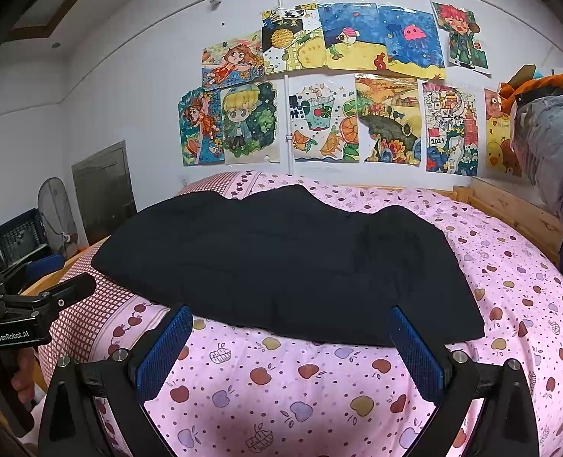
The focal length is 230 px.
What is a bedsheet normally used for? It covers a mattress so people can sleep on a clean, comfortable surface.
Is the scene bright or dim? Bright and evenly lit
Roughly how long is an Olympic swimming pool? 50 metres
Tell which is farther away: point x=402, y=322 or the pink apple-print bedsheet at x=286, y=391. pink apple-print bedsheet at x=286, y=391
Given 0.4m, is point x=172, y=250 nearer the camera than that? Yes.
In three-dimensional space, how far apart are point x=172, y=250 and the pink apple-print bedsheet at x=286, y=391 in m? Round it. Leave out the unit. 0.20
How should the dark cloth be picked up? Pinch an edge and lift gently
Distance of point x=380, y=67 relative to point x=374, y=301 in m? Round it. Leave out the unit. 0.88
